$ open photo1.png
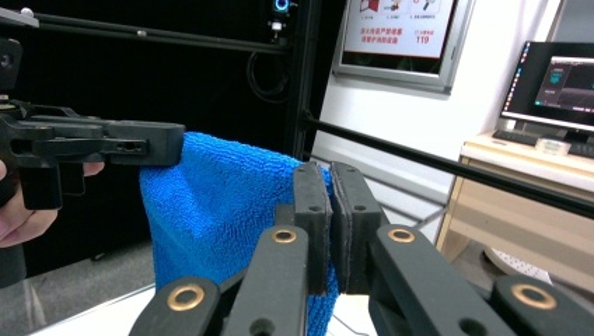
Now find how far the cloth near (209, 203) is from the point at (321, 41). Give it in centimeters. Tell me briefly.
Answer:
Looks like 138.5 centimeters.
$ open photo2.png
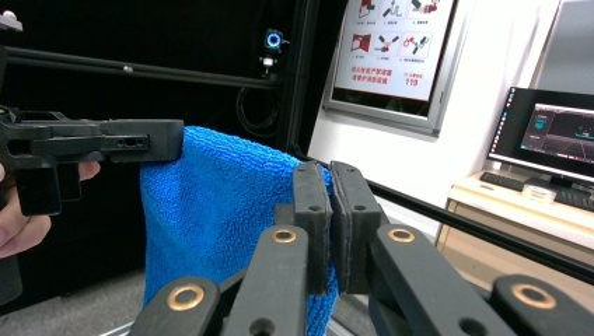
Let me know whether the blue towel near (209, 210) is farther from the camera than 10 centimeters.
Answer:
Yep
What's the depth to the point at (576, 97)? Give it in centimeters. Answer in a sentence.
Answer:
Its depth is about 124.8 centimeters.
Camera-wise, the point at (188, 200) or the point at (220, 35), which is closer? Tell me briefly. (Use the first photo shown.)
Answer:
The point at (188, 200), I think.
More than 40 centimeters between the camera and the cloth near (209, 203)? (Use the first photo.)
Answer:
Nope
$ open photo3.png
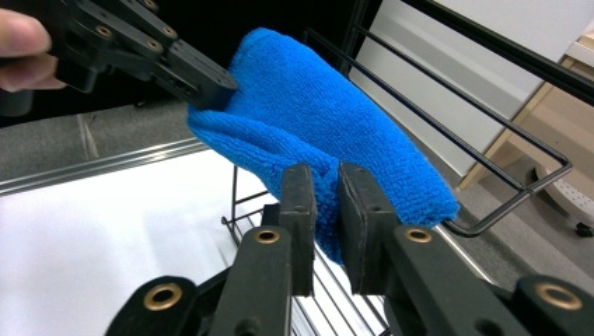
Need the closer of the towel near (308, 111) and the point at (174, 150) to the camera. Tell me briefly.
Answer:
Looks like the towel near (308, 111).
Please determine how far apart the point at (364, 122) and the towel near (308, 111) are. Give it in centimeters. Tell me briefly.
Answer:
About 3.1 centimeters.
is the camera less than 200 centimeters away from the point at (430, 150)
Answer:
Yep
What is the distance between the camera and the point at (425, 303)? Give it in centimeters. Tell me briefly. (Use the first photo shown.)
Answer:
Close to 5.0 centimeters.
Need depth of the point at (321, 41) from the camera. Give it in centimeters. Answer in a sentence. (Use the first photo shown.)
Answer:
It's roughly 140.6 centimeters from the lens.
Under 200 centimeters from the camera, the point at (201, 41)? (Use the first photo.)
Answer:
Yep
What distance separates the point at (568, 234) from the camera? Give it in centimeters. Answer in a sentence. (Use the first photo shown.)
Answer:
It's 108.8 centimeters away.
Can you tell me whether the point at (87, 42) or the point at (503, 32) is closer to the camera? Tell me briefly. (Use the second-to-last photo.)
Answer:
Should be the point at (87, 42).
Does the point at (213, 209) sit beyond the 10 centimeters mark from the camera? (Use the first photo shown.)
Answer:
Yep
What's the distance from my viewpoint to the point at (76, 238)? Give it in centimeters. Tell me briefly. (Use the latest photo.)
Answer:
Somewhere near 35.7 centimeters.
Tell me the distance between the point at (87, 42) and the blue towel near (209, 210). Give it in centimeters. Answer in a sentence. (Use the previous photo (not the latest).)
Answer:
The distance is about 106.7 centimeters.
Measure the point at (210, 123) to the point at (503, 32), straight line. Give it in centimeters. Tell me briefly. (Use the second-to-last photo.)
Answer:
~124.2 centimeters
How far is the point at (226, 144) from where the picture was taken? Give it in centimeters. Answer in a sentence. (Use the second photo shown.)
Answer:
I'd estimate 16.8 centimeters.
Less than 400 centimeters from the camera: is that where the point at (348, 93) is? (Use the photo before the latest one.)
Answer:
Yep
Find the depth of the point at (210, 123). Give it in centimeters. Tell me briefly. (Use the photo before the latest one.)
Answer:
Estimated at 136.0 centimeters.
